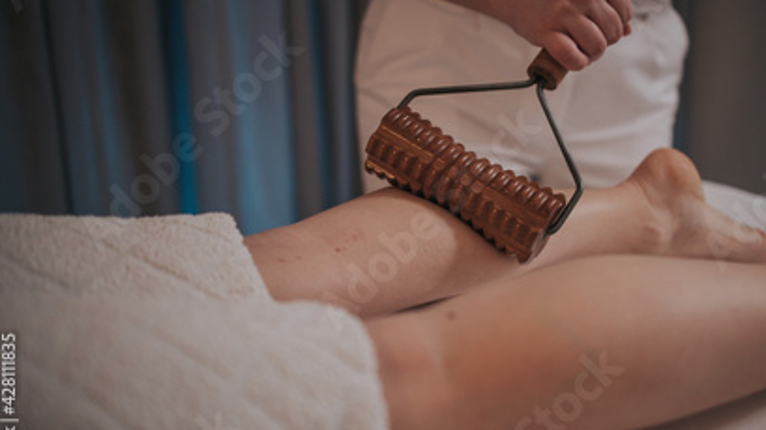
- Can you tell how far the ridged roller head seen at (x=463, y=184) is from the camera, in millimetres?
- 605 mm
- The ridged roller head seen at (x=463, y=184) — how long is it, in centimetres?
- 14 cm
